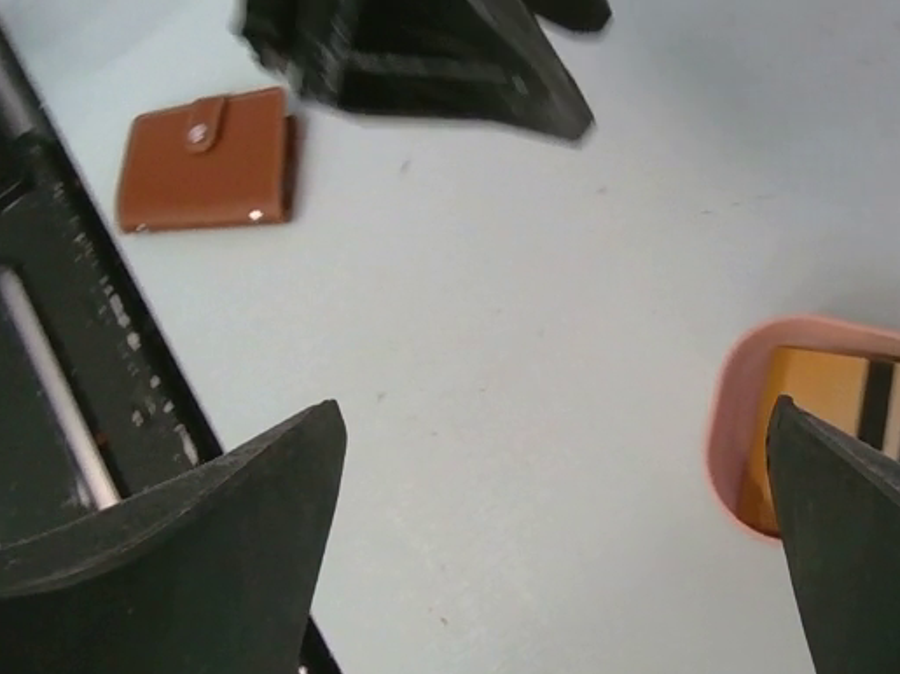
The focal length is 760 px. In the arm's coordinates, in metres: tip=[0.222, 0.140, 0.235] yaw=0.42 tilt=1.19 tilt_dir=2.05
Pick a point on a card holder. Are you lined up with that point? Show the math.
Card holder: at (207, 165)
Spot straight below the gripper: (623, 506)
Offset right in the image ≈ -0.236 m
Offset up in the image ≈ 0.196 m
Image right, in the arm's axes = (cos(yaw), sin(yaw)) = (cos(0.42), sin(0.42)) = (0.913, 0.408)
Image up, in the arm's axes = (-sin(yaw), cos(yaw)) = (-0.408, 0.913)
Move = offset right × image right + offset up × image up = -0.236 × (0.913, 0.408) + 0.196 × (-0.408, 0.913) = (-0.295, 0.083) m
New position = tip + move = (0.222, 0.140) + (-0.295, 0.083) = (-0.073, 0.223) m
Distance to move = √((-0.295)² + 0.083²) = 0.306 m
Lined up (within 0.02 m)? 0.306 ≥ 0.02, so no
